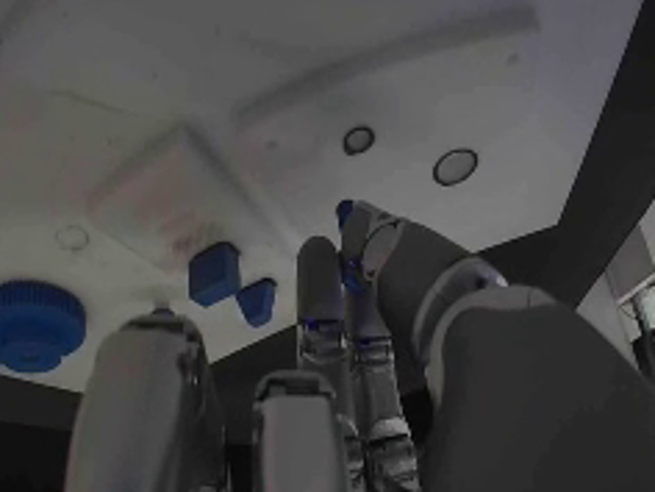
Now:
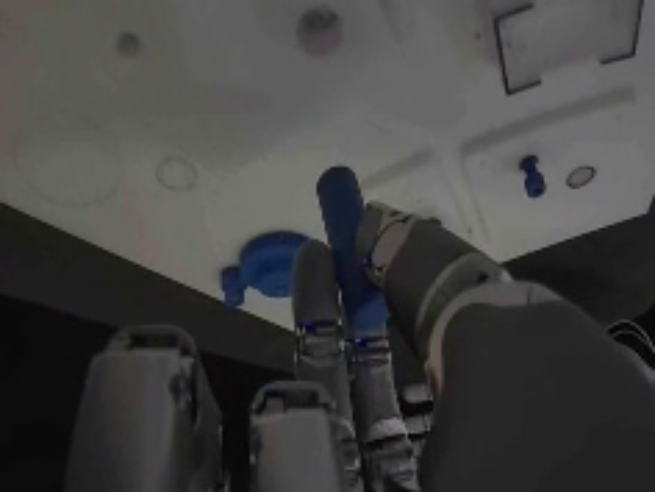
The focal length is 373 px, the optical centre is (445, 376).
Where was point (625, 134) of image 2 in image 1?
[523, 97]
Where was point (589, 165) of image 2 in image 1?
[469, 148]
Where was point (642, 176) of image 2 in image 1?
[549, 170]
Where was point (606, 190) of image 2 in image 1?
[496, 189]
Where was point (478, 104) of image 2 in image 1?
[244, 33]
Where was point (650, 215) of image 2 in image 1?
[559, 226]
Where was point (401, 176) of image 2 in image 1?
[148, 180]
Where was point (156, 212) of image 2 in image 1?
out of view
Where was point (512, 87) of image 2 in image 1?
out of view
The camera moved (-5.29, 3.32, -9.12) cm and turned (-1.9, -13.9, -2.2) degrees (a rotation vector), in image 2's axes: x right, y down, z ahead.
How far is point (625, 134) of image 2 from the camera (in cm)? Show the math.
Match in image 1: (523, 97)
Lens distortion: too large to triangulate
Depth ≈ 21.7 cm
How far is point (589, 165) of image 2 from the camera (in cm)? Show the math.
Match in image 1: (469, 148)
Lens distortion: too large to triangulate
Depth ≈ 24.0 cm
